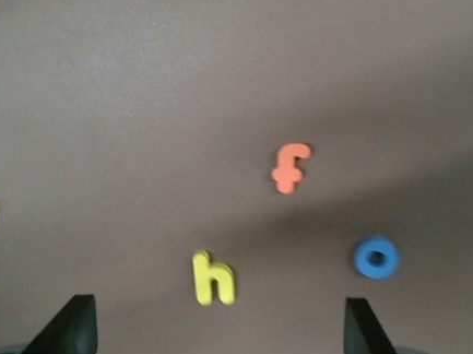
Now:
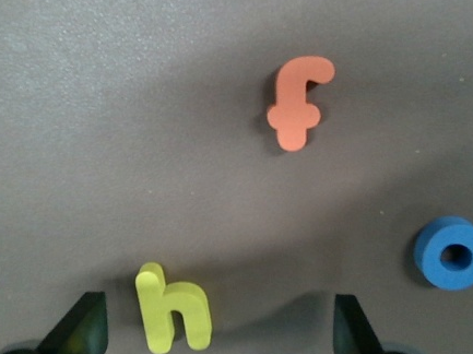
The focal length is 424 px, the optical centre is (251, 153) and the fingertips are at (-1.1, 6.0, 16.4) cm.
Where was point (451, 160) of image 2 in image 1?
[376, 202]
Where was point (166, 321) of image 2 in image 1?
[209, 285]
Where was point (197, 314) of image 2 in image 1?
[227, 283]
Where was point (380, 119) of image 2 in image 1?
[336, 177]
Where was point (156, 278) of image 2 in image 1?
[204, 258]
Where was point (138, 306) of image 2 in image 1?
[193, 274]
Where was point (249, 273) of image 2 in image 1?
[258, 260]
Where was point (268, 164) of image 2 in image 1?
[272, 199]
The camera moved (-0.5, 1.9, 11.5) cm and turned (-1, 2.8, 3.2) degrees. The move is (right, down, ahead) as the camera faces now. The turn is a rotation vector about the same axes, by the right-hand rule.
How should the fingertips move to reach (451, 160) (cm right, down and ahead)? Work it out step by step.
Same point in image 1: (376, 202)
Lens distortion: small
Corrected for the turn = (376, 202) rotated by (1, -2.8, -3.2) degrees = (356, 188)
Parallax in x = 356 - 451 = -95 px
Pixels from centre = 356 - 251 = 105 px
Depth = (focal length × move right - pixels from centre × move ahead) / parallax = (424 × (-0.5) - 105 × 11.5) / (-95) = (-212 - 1207.5) / (-95) = -1419.5 / (-95) = 14.9 cm
Right of the camera = (x - centre x) × depth / focal length = (451 - 251) × 14.9 / 424 = 7.0 cm
Down from the camera = (y - centre y) × depth / focal length = (160 - 153) × 14.9 / 424 = 0.2 cm
Offset = (right, down, depth) - fingertips = (7.0, 0.2, 14.9) - (-1.1, 6.0, 16.4) = (8.1, -5.8, -1.5) cm
Between the fingers? no
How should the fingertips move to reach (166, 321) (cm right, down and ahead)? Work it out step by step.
Same point in image 1: (209, 285)
Lens distortion: small
Corrected for the turn = (209, 285) rotated by (1, -2.8, -3.2) degrees = (196, 280)
Parallax in y = 280 - 321 = -41 px
Pixels from centre = 280 - 153 = 127 px
Depth = (focal length × move down - pixels from centre × move ahead) / parallax = (424 × 1.9 - 127 × 11.5) / (-41) = (805.6 - 1460.5) / (-41) = -654.9 / (-41) = 16.0 cm
Right of the camera = (x - centre x) × depth / focal length = (166 - 251) × 16.0 / 424 = -3.2 cm
Down from the camera = (y - centre y) × depth / focal length = (321 - 153) × 16.0 / 424 = 6.3 cm
Offset = (right, down, depth) - fingertips = (-3.2, 6.3, 16.0) - (-1.1, 6.0, 16.4) = (-2.1, 0.3, -0.4) cm
Between the fingers? maybe
